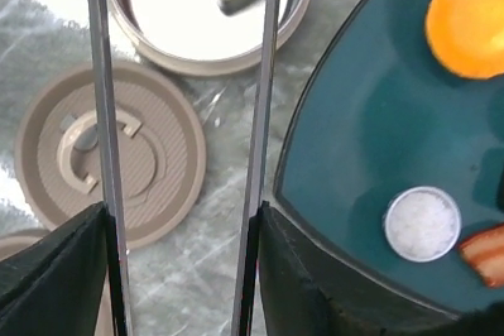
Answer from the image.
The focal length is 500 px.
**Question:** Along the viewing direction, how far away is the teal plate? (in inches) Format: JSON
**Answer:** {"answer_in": 11.7}

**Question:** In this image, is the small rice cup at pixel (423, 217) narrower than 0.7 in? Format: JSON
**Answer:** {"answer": false}

